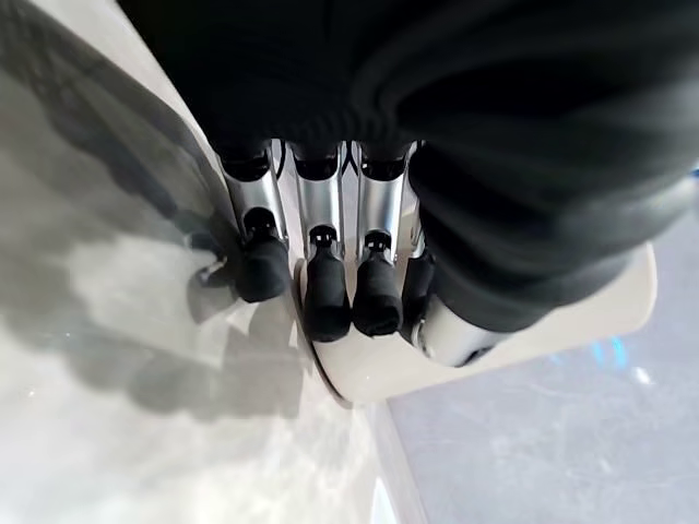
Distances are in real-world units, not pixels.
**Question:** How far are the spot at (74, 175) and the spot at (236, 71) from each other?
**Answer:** 3.8 centimeters

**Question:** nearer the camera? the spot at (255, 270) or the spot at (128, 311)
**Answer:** the spot at (128, 311)

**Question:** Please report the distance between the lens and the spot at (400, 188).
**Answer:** 12.8 centimeters

